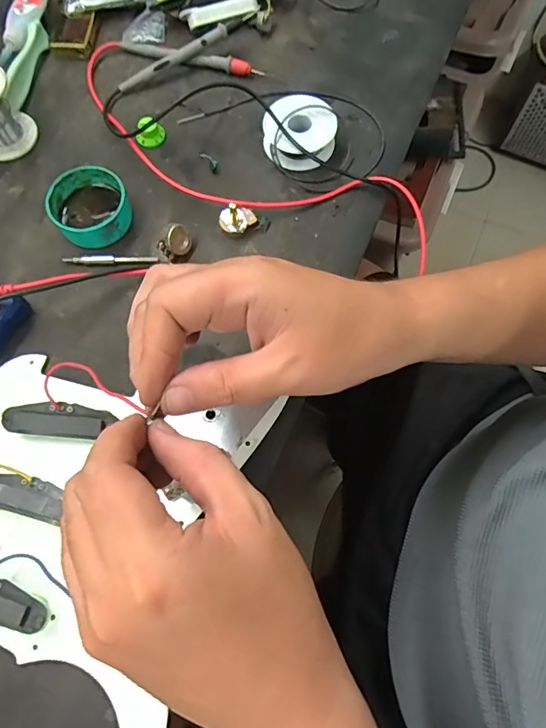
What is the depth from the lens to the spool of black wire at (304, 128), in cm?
40.0
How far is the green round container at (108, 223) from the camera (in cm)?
37.7
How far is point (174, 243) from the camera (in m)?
0.36
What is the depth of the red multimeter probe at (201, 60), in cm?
43.9
